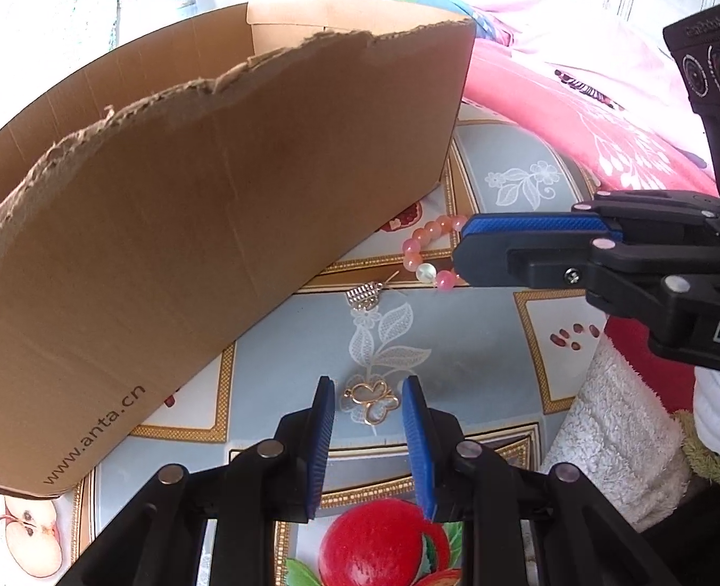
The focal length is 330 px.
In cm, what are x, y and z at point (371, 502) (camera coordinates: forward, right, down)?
(10.7, 0.4, 8.0)

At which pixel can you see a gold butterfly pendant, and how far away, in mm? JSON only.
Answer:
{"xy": [372, 404], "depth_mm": 130}

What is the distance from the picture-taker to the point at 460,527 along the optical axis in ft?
0.332

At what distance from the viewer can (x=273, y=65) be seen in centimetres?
6.9

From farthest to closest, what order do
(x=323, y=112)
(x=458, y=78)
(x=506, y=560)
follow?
(x=458, y=78) > (x=323, y=112) > (x=506, y=560)

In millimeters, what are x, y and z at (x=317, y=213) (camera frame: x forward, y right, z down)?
(131, -17, -33)

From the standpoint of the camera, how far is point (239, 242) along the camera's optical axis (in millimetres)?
107

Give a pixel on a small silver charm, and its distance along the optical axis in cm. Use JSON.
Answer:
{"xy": [364, 295], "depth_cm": 15.8}

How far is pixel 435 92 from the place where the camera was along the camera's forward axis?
132mm

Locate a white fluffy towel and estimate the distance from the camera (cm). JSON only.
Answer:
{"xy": [625, 425], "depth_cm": 11.8}

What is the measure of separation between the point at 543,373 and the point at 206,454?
0.159 m

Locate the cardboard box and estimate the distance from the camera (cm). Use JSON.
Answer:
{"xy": [193, 207], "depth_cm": 8.2}

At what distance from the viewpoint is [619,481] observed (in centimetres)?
10.3

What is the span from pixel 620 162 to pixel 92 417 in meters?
0.415

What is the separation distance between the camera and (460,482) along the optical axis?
0.222 feet

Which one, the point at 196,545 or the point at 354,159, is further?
the point at 354,159

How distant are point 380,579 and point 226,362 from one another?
4.48 inches

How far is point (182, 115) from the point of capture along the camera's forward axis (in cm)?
6.1

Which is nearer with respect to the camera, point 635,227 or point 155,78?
point 635,227

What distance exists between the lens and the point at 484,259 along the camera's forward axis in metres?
0.100
